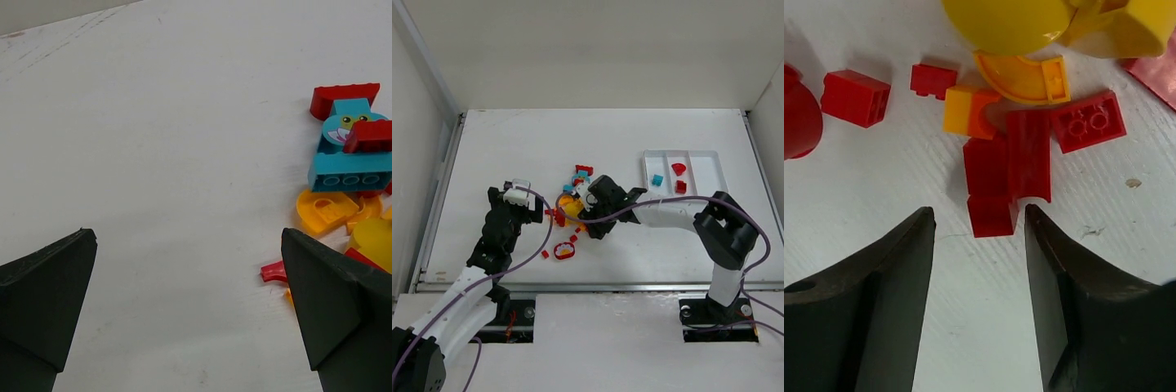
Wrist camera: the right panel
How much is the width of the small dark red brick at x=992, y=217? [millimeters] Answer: ~19 mm
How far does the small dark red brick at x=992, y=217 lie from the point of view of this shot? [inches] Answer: ~5.8 in
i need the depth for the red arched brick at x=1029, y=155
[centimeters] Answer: ~14.1 cm
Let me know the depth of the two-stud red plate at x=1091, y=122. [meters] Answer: ~0.136 m
